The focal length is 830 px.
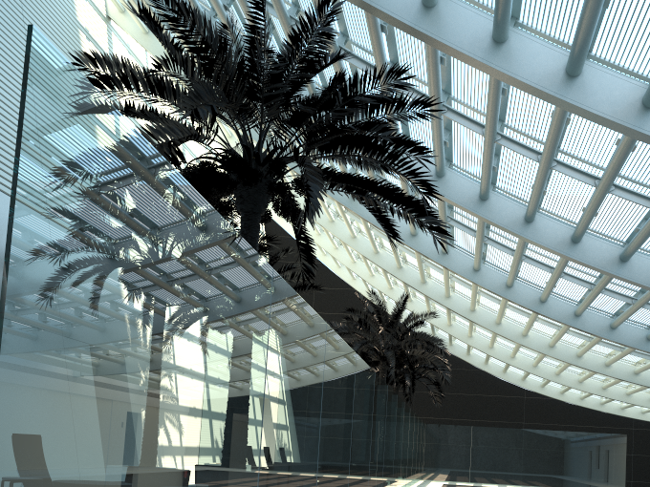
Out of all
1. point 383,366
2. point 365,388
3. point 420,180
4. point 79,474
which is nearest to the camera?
point 79,474

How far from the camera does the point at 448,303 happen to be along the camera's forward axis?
27.8 meters

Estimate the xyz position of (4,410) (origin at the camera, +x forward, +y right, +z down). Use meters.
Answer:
(2.96, -1.13, 0.59)

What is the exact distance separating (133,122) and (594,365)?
16146 mm

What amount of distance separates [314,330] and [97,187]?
5.35 metres

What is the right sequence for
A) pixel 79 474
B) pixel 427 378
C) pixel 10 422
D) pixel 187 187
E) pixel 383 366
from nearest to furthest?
pixel 10 422 → pixel 79 474 → pixel 187 187 → pixel 383 366 → pixel 427 378

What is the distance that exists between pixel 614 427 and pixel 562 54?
1247 inches

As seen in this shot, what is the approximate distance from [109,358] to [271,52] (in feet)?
18.9

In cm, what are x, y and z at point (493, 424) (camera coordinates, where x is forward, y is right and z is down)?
(3872, 806, 860)

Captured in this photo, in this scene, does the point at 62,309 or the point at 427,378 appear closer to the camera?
the point at 62,309

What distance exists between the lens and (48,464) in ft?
10.7

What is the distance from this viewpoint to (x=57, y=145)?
134 inches

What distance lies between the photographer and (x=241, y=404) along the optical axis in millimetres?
6040

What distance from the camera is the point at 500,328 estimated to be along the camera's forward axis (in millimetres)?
27338

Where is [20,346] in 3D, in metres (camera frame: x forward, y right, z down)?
(3.08, -1.10, 0.38)

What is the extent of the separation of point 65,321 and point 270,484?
3.99 metres

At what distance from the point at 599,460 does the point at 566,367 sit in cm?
923

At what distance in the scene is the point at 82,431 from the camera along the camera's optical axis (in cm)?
355

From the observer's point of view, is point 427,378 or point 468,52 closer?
point 468,52

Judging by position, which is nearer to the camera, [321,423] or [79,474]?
[79,474]

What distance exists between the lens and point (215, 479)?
17.8 feet

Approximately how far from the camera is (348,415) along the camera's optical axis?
1172cm

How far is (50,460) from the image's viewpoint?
10.7 ft
